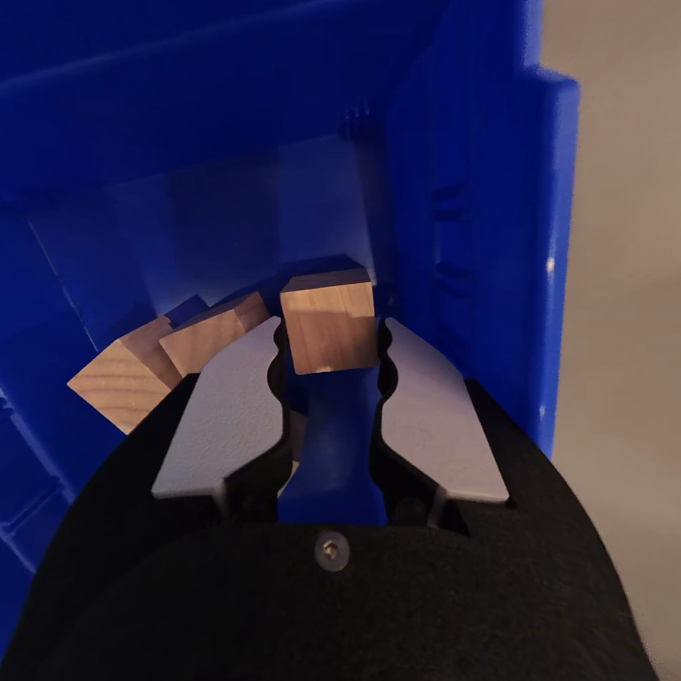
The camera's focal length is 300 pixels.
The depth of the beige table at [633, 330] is 17.0 cm.
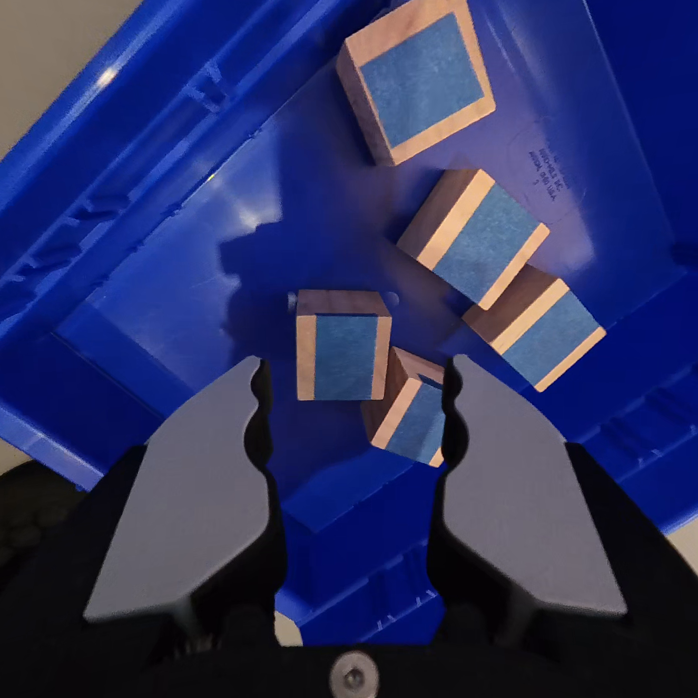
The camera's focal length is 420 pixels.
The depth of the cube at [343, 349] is 17.5 cm.
